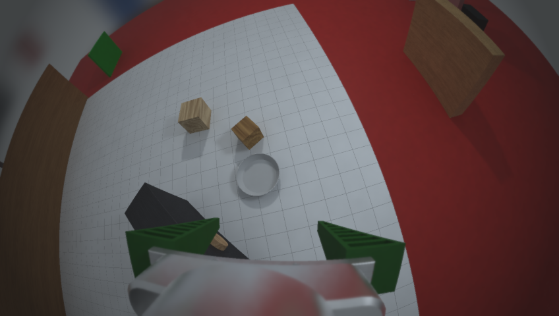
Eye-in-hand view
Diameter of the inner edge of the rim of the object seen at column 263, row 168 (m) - 0.073 m
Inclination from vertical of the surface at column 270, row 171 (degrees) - 90°
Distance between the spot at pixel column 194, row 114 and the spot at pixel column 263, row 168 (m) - 0.173 m
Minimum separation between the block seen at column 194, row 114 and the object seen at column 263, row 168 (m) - 0.120 m
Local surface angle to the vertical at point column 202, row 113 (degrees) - 0°
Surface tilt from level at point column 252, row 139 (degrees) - 90°
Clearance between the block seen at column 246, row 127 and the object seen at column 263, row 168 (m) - 0.018 m
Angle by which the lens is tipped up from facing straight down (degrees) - 25°
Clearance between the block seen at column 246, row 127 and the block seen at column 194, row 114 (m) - 0.074 m
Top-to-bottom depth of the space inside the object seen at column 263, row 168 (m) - 0.011 m
